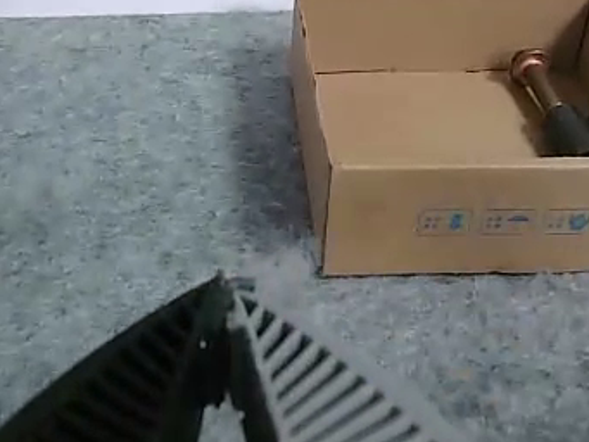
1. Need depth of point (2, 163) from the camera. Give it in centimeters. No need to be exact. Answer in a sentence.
Its depth is about 34 centimetres.
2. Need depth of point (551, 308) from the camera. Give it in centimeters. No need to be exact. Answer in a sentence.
Its depth is about 29 centimetres.
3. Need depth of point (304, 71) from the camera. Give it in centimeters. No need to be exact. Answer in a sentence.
Its depth is about 33 centimetres.
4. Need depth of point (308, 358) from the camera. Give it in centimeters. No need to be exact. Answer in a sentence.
Its depth is about 11 centimetres.
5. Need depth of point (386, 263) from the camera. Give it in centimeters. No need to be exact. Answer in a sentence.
Its depth is about 29 centimetres.
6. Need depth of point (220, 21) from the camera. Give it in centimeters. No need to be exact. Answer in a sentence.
Its depth is about 45 centimetres.
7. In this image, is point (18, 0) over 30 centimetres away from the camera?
Yes
